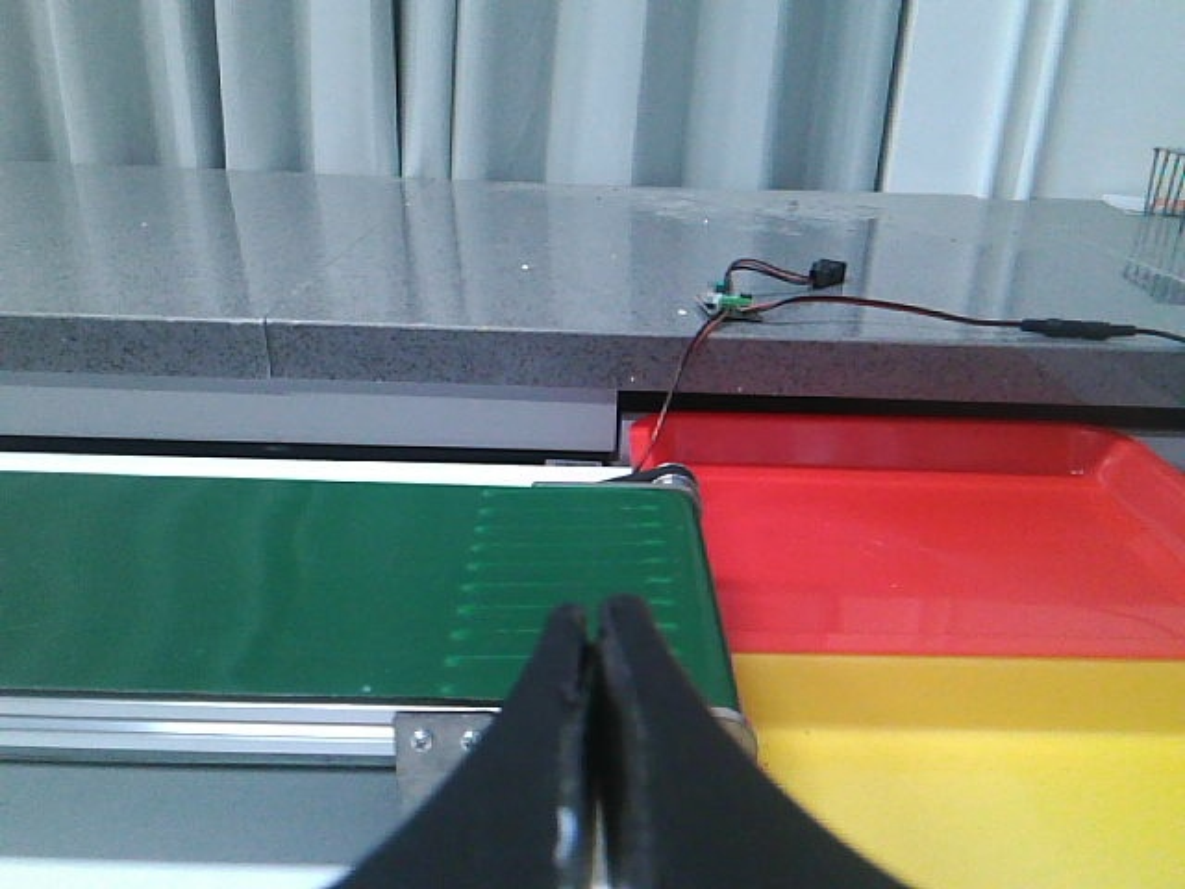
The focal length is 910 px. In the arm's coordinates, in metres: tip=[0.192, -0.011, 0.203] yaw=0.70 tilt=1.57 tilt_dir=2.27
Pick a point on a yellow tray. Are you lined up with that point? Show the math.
Yellow tray: pixel (972, 773)
Going straight down, the gripper lands: below the picture
Offset right in the picture ~ 0.146 m
Offset up in the picture ~ 0.189 m
Picture right, in the arm's axes = (cos(yaw), sin(yaw)) = (cos(0.70), sin(0.70)) = (0.765, 0.644)
Picture up, in the arm's axes = (-sin(yaw), cos(yaw)) = (-0.644, 0.765)
Move = offset right * picture right + offset up * picture up = 0.146 * (0.765, 0.644) + 0.189 * (-0.644, 0.765) = (-0.010, 0.239) m
New position = tip + move = (0.192, -0.011) + (-0.010, 0.239) = (0.182, 0.228) m
Distance to move = sqrt((-0.010)**2 + 0.239**2) = 0.239 m
Lined up (within 0.02 m)? 0.239 >= 0.02, so no
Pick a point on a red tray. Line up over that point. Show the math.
Red tray: pixel (885, 536)
Going straight down, the gripper lands: below the picture
Offset right in the picture ~ 0.167 m
Offset up in the picture ~ 0.372 m
Picture right, in the arm's axes = (cos(yaw), sin(yaw)) = (cos(0.70), sin(0.70)) = (0.765, 0.644)
Picture up, in the arm's axes = (-sin(yaw), cos(yaw)) = (-0.644, 0.765)
Move = offset right * picture right + offset up * picture up = 0.167 * (0.765, 0.644) + 0.372 * (-0.644, 0.765) = (-0.112, 0.392) m
New position = tip + move = (0.192, -0.011) + (-0.112, 0.392) = (0.080, 0.381) m
Distance to move = sqrt((-0.112)**2 + 0.392**2) = 0.408 m
Lined up already (within 0.02 m)? 0.408 >= 0.02, so no
